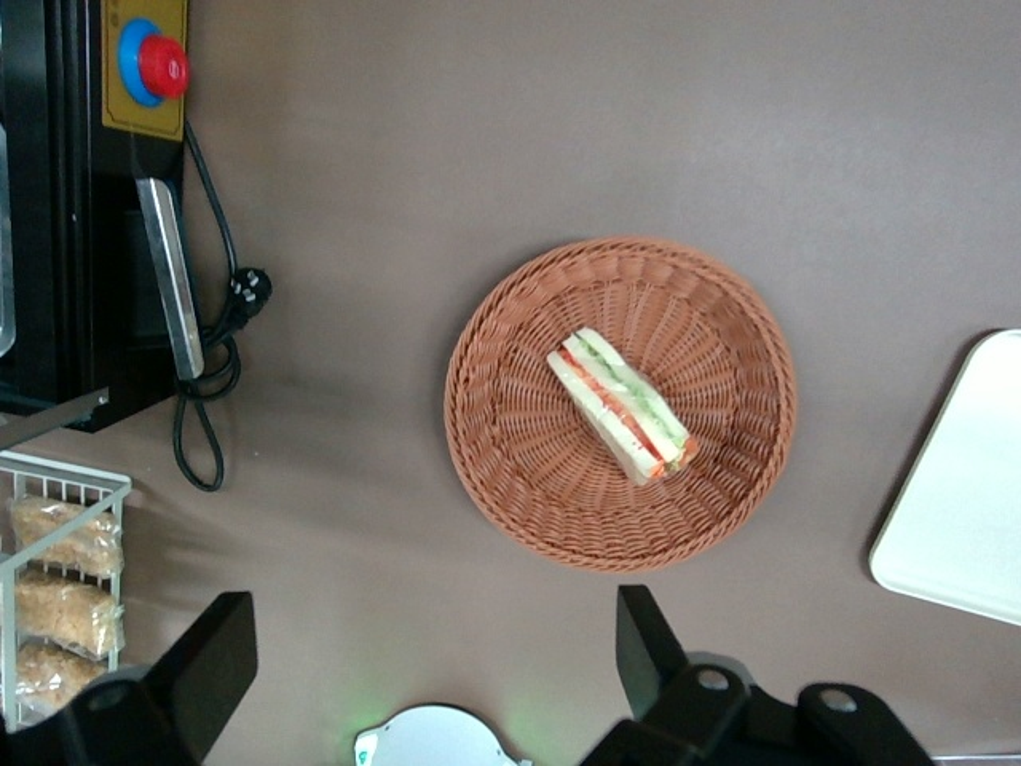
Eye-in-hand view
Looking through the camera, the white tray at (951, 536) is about 23.1 in away.
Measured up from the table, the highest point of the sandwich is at 5.1 in.
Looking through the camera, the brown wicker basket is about 21.3 in away.
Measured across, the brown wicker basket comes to 11.5 in.
